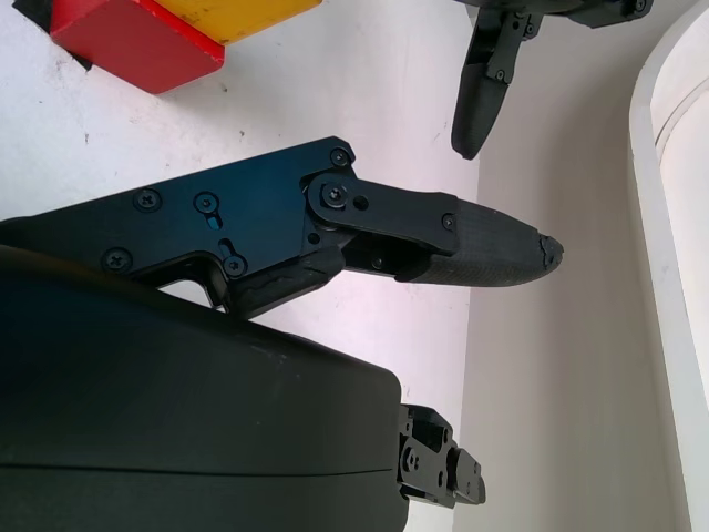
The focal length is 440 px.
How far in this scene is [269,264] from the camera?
0.273ft

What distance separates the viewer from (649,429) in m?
0.660

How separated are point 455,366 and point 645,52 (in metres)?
0.872

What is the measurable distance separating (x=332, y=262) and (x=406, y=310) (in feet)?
1.220

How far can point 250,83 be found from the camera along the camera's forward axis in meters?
0.268

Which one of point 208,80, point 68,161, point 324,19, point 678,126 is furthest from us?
point 678,126

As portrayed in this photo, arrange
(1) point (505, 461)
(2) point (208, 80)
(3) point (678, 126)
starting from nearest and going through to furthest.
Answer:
(2) point (208, 80) < (1) point (505, 461) < (3) point (678, 126)

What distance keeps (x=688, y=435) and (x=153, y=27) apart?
64.2 cm

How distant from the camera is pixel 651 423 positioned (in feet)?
2.171

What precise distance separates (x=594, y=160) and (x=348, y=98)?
0.728 m

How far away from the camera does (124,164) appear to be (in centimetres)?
19.2

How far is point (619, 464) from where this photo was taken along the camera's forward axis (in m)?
0.660

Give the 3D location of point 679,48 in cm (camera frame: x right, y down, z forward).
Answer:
(58.6, -40.6, 80.1)

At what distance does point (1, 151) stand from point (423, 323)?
0.407m

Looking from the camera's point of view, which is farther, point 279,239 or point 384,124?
point 384,124

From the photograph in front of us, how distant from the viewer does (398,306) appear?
44.0 cm

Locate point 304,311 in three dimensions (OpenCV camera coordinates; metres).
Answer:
(-0.042, 0.031, 0.305)

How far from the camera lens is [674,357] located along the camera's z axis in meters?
0.548

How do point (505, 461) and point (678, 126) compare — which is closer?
point (505, 461)

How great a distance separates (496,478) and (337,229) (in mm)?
779

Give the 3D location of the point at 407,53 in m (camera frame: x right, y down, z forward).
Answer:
(0.050, -0.247, 0.503)

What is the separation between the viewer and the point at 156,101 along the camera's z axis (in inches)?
8.21

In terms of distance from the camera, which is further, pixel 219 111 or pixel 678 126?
pixel 678 126
